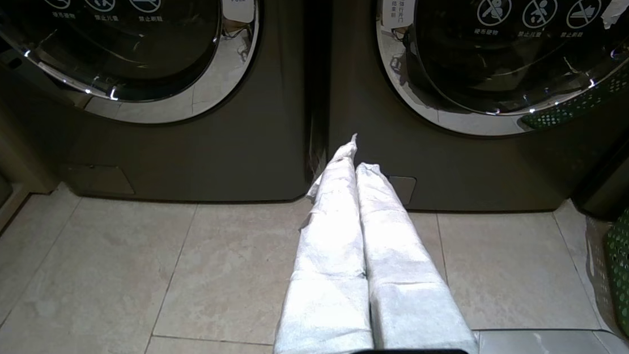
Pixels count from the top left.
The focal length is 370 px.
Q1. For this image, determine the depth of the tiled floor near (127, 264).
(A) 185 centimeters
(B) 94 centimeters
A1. B

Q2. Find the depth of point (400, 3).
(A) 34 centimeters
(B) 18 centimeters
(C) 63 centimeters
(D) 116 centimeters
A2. C

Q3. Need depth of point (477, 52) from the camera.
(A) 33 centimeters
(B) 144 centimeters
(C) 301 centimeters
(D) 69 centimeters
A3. D

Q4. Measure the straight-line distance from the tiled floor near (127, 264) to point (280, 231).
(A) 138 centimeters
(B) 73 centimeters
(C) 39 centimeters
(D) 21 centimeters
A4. C

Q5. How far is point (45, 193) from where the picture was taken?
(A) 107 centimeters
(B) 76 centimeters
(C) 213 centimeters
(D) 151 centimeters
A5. A

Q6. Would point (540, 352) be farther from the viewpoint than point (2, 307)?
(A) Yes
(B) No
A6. B

